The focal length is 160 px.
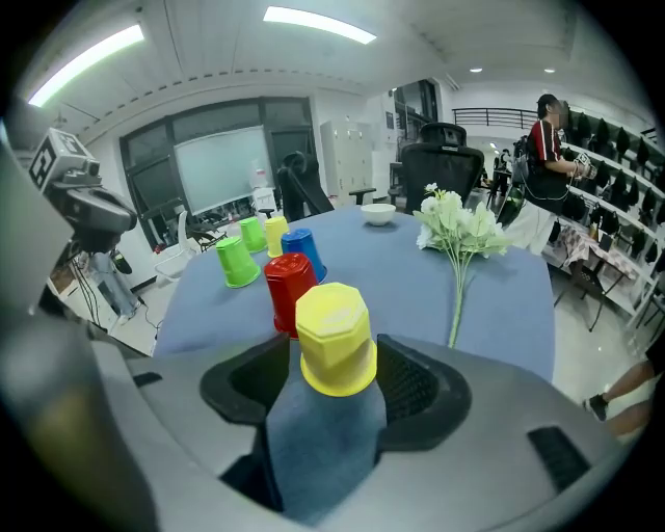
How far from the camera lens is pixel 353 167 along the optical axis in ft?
8.939

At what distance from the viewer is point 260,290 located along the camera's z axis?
0.246 meters

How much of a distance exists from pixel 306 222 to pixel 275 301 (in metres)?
0.430

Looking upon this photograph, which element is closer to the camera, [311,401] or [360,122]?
[311,401]

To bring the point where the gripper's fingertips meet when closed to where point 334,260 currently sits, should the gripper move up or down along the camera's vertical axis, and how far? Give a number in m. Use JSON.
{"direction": "up", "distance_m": 0.054}

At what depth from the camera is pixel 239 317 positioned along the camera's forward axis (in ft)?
0.650

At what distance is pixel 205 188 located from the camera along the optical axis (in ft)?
7.207

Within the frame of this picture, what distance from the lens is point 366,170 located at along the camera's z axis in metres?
2.883

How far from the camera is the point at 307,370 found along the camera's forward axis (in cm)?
12.1

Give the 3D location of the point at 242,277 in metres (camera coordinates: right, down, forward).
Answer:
(-0.162, 0.031, 0.260)

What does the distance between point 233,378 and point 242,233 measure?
1.287 ft

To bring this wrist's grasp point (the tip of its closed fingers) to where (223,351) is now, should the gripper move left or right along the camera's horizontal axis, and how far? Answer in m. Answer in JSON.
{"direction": "left", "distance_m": 0.039}

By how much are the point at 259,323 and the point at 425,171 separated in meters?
1.068

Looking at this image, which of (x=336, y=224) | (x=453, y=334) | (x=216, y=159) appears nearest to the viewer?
(x=453, y=334)

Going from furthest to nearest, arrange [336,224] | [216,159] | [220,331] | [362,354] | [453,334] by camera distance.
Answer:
1. [216,159]
2. [336,224]
3. [220,331]
4. [453,334]
5. [362,354]

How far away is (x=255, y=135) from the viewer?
2259 mm

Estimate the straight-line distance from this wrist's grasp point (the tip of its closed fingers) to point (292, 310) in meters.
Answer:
0.054

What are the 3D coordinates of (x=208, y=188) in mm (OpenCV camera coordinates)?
(-2219, -1296, 2227)

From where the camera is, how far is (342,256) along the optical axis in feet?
1.031

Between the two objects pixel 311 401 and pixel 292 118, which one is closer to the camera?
pixel 311 401

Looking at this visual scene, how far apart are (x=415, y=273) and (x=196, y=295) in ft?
1.322

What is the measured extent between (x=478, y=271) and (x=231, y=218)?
340.9 centimetres

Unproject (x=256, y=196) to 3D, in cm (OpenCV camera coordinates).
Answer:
(-120.2, -101.0, 223.2)

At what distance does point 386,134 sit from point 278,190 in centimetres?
300.4

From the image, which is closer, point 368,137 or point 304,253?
point 304,253

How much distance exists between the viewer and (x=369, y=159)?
9.243ft

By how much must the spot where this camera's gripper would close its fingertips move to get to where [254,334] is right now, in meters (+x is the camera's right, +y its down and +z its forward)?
(-0.090, 0.038, 0.066)
